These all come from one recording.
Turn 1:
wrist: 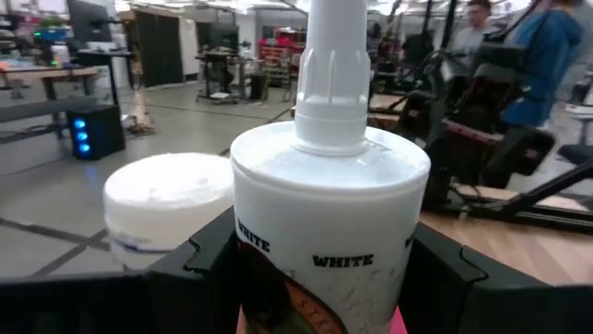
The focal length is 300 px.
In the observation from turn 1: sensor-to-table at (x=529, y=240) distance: 582 millimeters
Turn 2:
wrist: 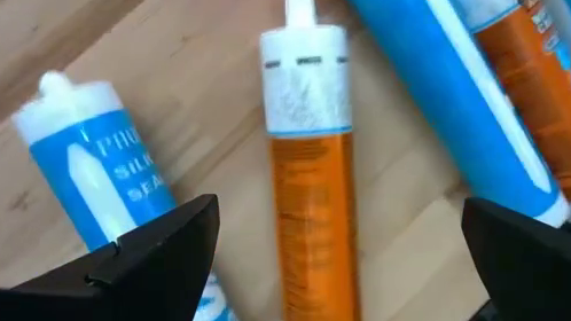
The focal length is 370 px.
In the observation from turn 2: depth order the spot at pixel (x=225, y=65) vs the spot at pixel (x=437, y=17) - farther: The spot at pixel (x=225, y=65)
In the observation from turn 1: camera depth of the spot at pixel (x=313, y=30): 65 millimeters
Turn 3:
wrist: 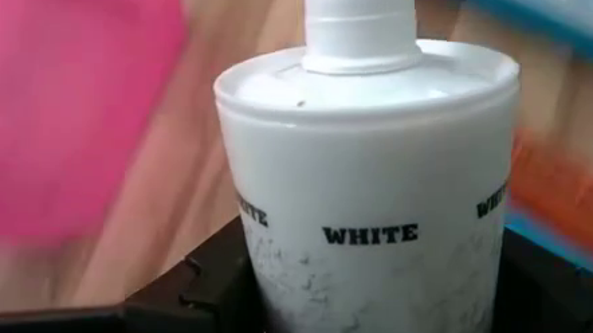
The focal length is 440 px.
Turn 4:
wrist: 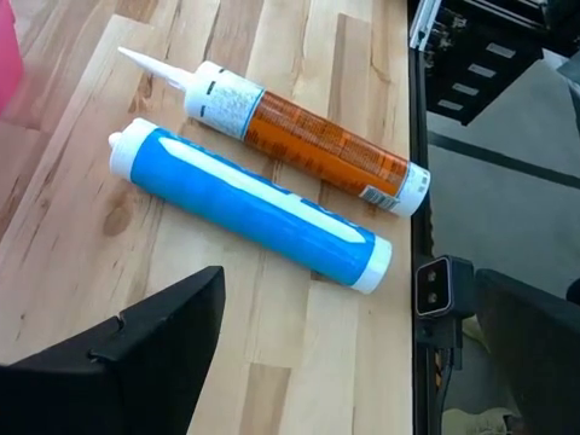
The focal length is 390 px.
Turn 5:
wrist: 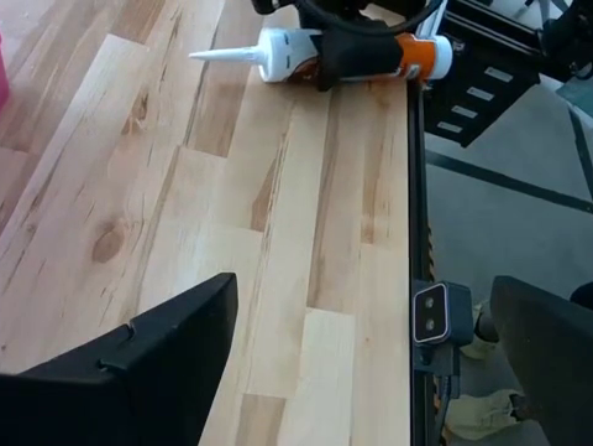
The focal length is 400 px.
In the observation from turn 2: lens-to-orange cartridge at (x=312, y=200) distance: 207 millimeters
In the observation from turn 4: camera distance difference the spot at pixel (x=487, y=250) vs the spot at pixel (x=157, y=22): 1074 millimeters
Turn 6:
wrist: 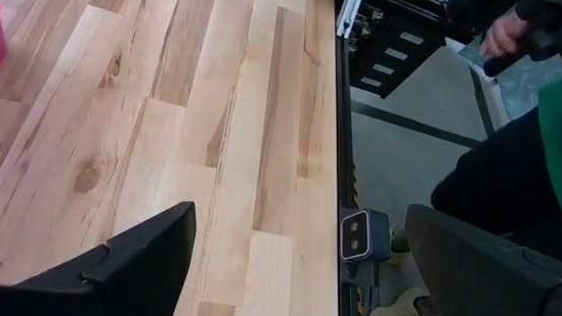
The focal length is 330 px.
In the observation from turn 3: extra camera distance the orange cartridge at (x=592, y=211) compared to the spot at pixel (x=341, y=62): 180 millimeters
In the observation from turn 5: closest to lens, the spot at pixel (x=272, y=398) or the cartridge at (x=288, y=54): The spot at pixel (x=272, y=398)
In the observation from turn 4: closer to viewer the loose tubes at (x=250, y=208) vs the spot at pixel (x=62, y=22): The loose tubes at (x=250, y=208)
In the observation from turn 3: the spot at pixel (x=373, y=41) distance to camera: 62 millimeters
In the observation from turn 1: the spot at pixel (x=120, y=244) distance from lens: 209 millimeters
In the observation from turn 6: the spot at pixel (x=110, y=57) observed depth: 361 millimeters
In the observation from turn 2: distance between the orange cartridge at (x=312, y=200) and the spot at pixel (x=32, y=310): 167 millimeters
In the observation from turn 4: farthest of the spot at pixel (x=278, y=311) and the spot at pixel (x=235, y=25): The spot at pixel (x=235, y=25)
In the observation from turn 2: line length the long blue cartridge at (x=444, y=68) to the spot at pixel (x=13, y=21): 243 millimeters
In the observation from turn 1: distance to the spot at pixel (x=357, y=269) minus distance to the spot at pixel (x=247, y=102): -5743 millimeters
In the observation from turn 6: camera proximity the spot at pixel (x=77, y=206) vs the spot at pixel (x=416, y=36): The spot at pixel (x=77, y=206)
